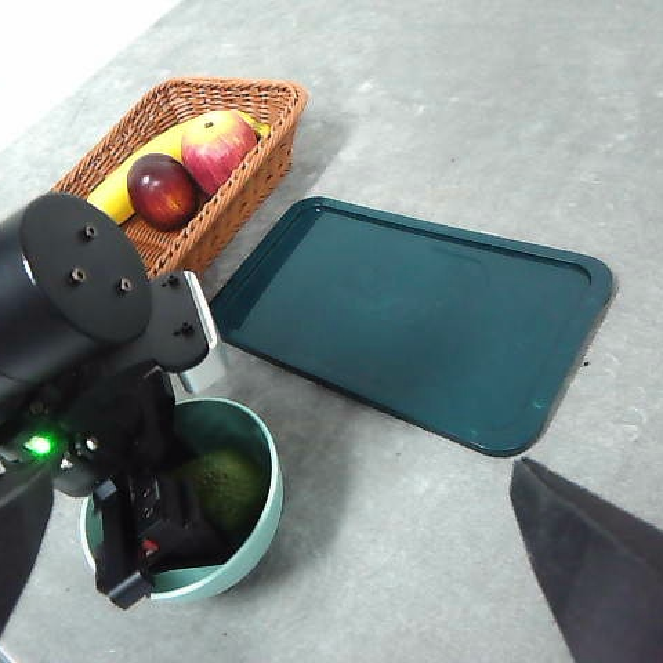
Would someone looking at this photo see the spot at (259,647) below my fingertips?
Yes.

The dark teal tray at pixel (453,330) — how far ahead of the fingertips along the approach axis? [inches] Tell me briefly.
I'd say 11.5 inches.

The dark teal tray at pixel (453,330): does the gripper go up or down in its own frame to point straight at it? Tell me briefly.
Move the gripper down.

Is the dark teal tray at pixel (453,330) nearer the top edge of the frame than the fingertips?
Yes.

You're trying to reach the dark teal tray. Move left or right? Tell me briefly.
Looks like right.

